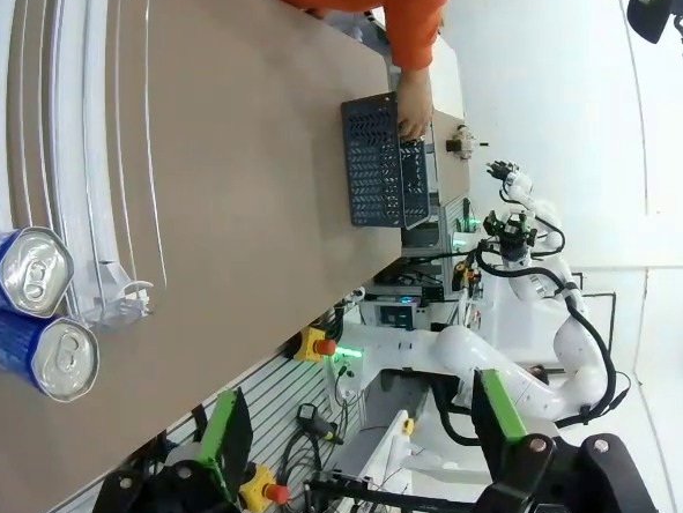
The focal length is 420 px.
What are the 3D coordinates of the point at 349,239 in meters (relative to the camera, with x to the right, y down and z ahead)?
(0.018, -0.037, 0.920)

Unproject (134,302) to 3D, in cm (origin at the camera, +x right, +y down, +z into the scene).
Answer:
(-20.8, 4.4, 38.4)

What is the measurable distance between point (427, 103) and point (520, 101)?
3781 mm

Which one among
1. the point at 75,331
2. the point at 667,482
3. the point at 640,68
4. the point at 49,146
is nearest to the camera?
the point at 75,331

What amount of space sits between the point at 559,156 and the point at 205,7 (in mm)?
4145

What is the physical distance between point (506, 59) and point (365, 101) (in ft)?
12.57

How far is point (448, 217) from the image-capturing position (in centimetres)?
272.5

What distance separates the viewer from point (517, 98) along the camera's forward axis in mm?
3862

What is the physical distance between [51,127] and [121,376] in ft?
0.86

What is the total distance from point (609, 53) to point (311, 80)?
418.4 cm

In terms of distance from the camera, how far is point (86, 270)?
351mm

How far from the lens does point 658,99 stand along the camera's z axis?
3.18 m

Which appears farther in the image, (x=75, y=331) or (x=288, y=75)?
(x=288, y=75)

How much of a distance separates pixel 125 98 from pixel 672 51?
4879 millimetres

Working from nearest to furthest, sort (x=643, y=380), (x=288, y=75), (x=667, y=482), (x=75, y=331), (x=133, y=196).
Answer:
(x=75, y=331) < (x=133, y=196) < (x=288, y=75) < (x=667, y=482) < (x=643, y=380)

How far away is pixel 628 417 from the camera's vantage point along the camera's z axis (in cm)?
311.7

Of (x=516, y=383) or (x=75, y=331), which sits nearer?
(x=75, y=331)

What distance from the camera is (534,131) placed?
385.3 cm

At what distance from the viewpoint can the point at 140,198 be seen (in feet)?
1.39

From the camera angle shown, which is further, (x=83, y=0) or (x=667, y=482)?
(x=667, y=482)

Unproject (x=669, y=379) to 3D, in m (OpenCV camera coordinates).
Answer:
(3.521, 1.286, 3.364)

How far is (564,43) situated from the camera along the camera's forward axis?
3511 millimetres

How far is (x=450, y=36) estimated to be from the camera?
4.03m
